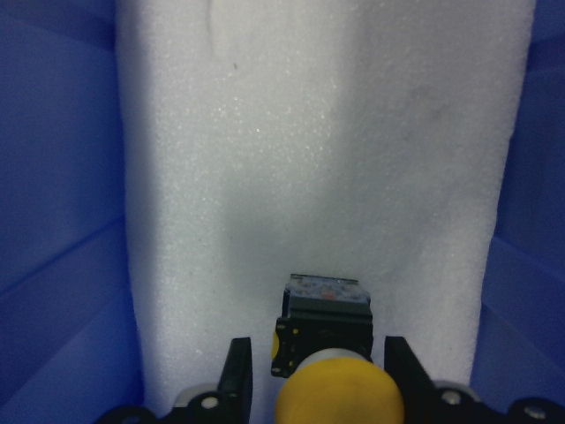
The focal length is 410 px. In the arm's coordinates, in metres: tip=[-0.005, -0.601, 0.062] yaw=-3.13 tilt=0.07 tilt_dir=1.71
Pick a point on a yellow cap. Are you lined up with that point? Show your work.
Yellow cap: at (340, 393)
Going straight down, the gripper lands at: (310, 321)
Gap right in the image ≈ 0.003 m
Gap up in the image ≈ 0.012 m (measured in the arm's xy plane; from this camera angle, the point appears below the landing spot)
Image right, in the arm's axes = (cos(yaw), sin(yaw)) = (cos(-3.13), sin(-3.13)) = (-1.000, -0.012)
Image up, in the arm's axes = (-sin(yaw), cos(yaw)) = (0.012, -1.000)
Move = gap right × image right + gap up × image up = 0.003 × (-1.000, -0.012) + 0.012 × (0.012, -1.000) = (-0.003, -0.012) m
Goal = tip + move = (-0.005, -0.601) + (-0.003, -0.012) = (-0.008, -0.613) m
Length of the move = √((-0.003)² + (-0.012)²) = 0.012 m
Lined up (within 0.02 m)? 0.012 < 0.02, so yes
